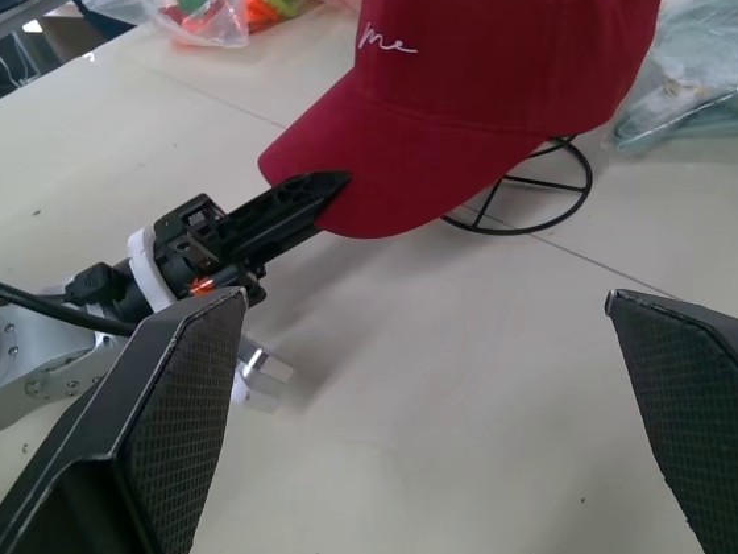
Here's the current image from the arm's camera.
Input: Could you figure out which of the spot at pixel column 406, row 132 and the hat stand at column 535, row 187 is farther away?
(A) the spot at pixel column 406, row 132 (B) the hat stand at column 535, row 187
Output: (B)
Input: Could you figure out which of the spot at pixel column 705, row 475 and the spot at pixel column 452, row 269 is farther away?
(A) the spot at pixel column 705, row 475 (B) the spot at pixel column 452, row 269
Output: (B)
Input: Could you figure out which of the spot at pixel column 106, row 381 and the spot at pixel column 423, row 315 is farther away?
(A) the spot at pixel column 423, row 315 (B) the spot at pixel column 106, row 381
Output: (A)
